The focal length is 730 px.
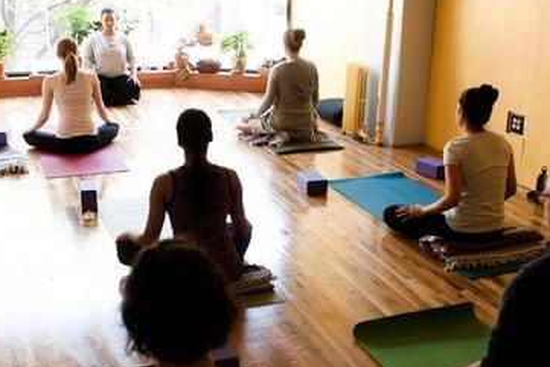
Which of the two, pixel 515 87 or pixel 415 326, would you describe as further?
pixel 515 87

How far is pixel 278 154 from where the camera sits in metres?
5.67

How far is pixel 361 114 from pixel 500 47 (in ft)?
4.72

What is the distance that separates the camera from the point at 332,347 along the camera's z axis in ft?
9.47

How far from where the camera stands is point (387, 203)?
4.57 m

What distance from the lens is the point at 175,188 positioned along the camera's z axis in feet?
9.78

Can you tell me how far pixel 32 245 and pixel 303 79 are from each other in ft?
8.85

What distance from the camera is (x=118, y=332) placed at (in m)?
2.96

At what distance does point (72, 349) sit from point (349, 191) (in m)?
2.44

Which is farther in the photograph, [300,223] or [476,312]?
[300,223]

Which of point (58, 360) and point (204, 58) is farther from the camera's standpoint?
point (204, 58)

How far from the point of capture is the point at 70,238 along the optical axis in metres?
3.94

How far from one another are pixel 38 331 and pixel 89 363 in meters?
0.36

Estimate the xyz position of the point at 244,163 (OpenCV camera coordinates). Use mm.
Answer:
(-224, -144, 5403)

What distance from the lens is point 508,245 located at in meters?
3.78

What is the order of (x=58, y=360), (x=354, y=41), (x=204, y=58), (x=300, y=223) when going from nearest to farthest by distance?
(x=58, y=360) < (x=300, y=223) < (x=354, y=41) < (x=204, y=58)

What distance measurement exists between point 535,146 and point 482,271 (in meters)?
1.57

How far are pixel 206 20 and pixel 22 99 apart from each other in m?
2.33

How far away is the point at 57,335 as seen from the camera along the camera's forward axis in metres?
2.94

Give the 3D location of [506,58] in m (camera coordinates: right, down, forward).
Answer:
(1.57, -0.84, 5.03)

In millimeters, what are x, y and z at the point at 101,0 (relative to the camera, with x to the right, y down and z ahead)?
(-1960, -2059, 8347)

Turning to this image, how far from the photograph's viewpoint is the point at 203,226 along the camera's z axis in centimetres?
306

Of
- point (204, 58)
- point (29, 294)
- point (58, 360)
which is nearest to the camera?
point (58, 360)
